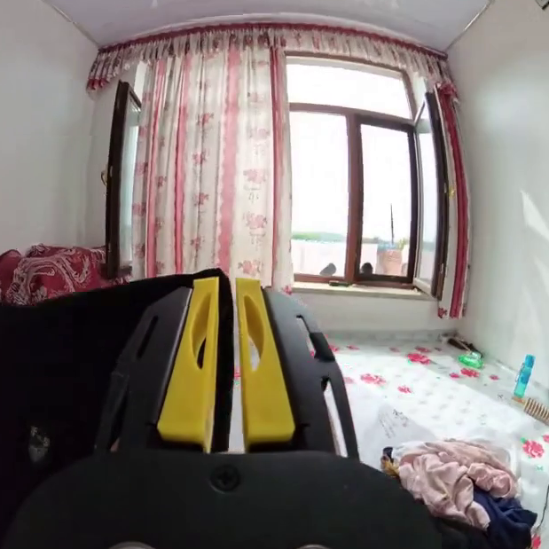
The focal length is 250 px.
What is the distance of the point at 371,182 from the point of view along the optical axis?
248.7 cm

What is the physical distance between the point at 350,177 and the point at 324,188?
1.031 feet

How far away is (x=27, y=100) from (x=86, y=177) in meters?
1.022

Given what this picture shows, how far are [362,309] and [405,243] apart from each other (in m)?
1.000

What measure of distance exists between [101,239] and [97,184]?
571mm

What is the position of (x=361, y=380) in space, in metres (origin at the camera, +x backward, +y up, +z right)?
(-1.550, -0.686, 0.604)

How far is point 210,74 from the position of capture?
1.929 m

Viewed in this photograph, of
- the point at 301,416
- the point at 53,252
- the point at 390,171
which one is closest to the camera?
the point at 301,416

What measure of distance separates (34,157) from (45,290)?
3.966ft

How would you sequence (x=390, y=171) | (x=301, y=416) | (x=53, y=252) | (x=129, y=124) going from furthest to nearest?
(x=390, y=171) → (x=129, y=124) → (x=53, y=252) → (x=301, y=416)

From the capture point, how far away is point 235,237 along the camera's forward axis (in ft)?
6.887

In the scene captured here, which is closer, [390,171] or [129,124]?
[129,124]

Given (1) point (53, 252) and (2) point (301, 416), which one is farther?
(1) point (53, 252)

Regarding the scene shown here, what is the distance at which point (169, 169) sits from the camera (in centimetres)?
197.5

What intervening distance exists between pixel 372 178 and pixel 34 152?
3.172 meters

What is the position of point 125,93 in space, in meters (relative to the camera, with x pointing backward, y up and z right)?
(-1.586, 1.632, -1.197)

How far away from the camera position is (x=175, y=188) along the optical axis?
1.994 metres

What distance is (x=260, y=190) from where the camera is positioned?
209.4 centimetres

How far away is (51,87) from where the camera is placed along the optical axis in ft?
3.969

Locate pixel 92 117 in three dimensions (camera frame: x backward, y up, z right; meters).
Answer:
(-1.853, 1.724, -1.802)

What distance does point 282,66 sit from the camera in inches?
79.46

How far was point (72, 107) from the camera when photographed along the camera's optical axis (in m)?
1.536

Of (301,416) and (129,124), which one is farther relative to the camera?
(129,124)
